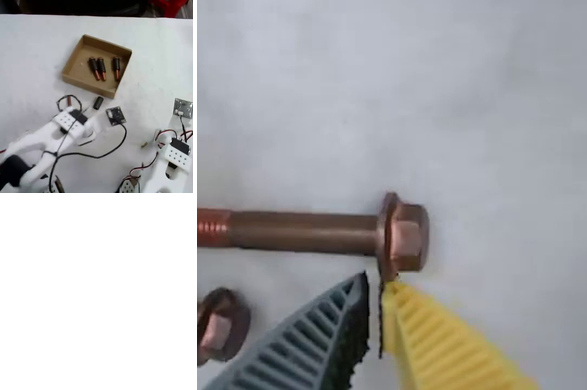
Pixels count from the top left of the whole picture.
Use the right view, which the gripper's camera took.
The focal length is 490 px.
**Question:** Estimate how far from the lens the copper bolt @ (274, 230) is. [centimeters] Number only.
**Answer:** 14.1

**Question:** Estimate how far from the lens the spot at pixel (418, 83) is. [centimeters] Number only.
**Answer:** 12.9

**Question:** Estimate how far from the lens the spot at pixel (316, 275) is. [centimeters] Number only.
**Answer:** 15.4

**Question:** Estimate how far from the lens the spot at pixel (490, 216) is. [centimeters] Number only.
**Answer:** 14.0

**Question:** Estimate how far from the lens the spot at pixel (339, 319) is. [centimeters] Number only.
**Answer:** 11.0

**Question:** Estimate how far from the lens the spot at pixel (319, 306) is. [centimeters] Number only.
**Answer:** 11.4

